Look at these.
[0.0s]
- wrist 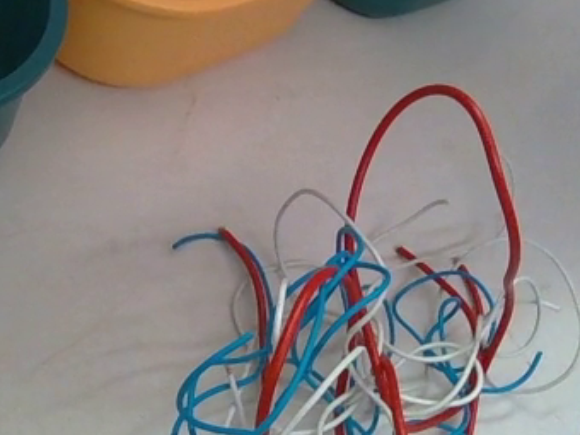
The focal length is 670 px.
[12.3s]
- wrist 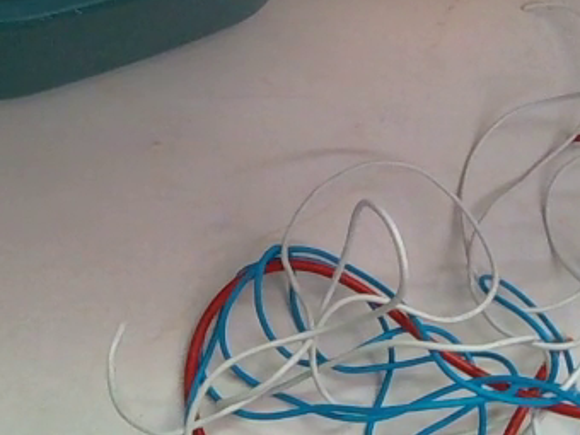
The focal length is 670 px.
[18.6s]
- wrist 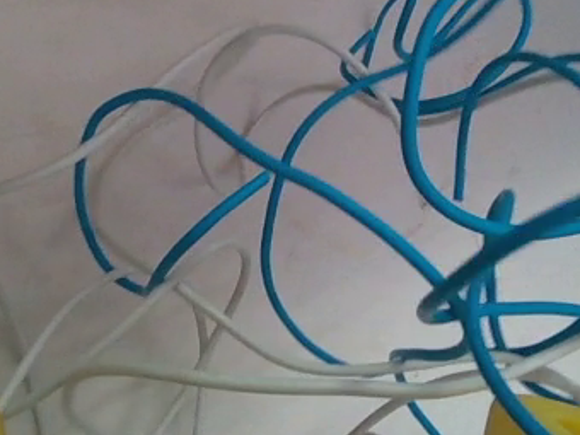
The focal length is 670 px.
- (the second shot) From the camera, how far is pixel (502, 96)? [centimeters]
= 26.2
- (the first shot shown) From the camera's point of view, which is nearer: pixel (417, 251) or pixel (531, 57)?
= pixel (417, 251)
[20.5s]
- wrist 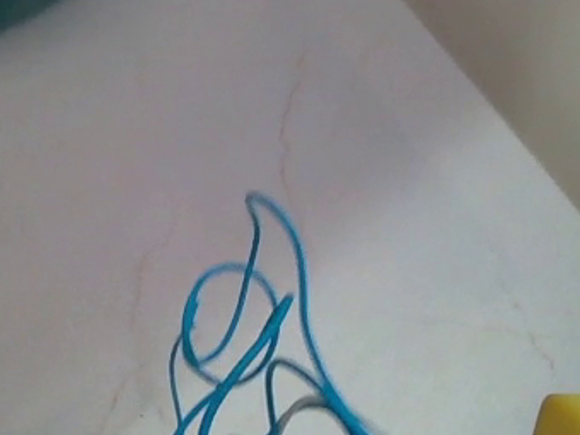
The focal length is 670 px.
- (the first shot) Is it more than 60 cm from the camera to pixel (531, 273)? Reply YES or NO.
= NO
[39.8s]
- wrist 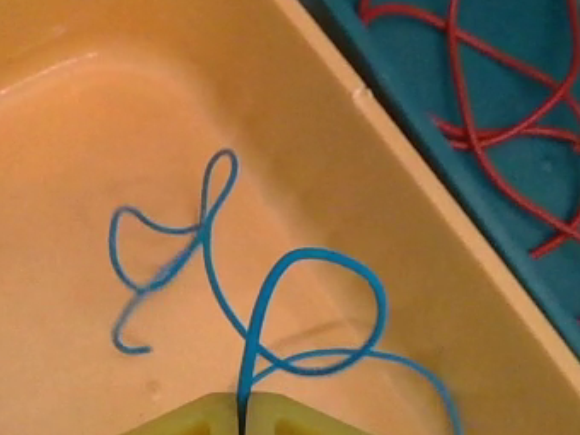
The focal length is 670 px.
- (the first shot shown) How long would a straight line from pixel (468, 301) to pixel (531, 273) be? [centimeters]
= 4.7
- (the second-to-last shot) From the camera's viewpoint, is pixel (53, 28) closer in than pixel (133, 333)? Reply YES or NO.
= NO
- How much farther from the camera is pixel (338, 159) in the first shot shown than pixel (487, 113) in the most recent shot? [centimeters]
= 5.5
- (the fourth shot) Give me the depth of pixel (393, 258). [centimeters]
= 40.3
